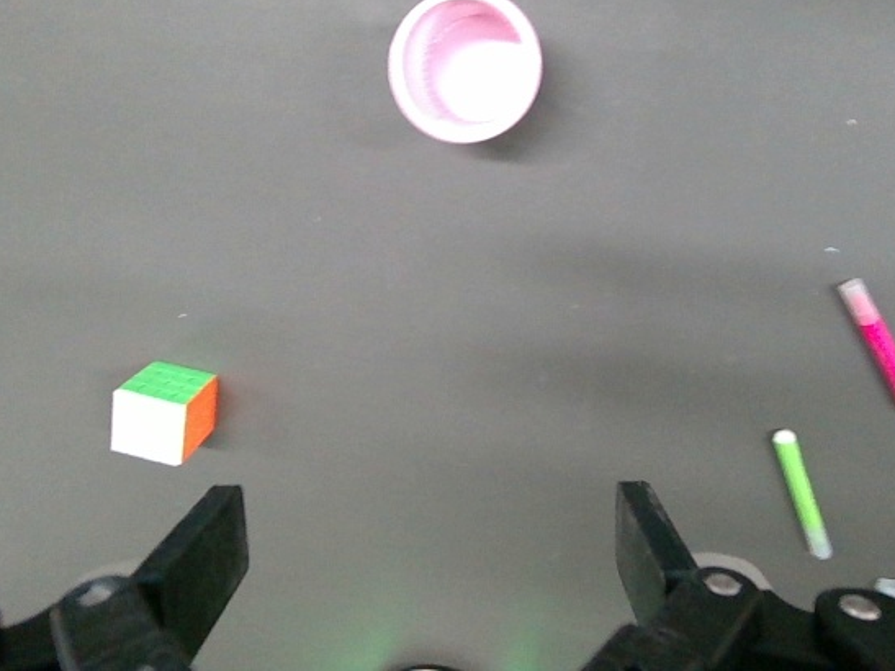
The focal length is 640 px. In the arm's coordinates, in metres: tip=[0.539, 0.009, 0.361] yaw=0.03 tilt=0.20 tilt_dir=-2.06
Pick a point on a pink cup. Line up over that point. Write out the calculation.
Pink cup: pixel (465, 48)
Going straight down, the gripper lands at: (506, 244)
Offset right in the picture ≈ -0.029 m
Offset up in the picture ≈ 0.149 m
Picture right, in the arm's axes = (cos(yaw), sin(yaw)) = (cos(0.03), sin(0.03)) = (1.000, 0.030)
Picture up, in the arm's axes = (-sin(yaw), cos(yaw)) = (-0.030, 1.000)
Move = offset right · picture right + offset up · picture up = -0.029 · (1.000, 0.030) + 0.149 · (-0.030, 1.000) = (-0.033, 0.148) m
Target = tip + move = (0.539, 0.009) + (-0.033, 0.148) = (0.506, 0.157) m
Distance to move = √((-0.033)² + 0.148²) = 0.152 m
Lined up before moving (within 0.02 m)? 0.152 ≥ 0.02, so no
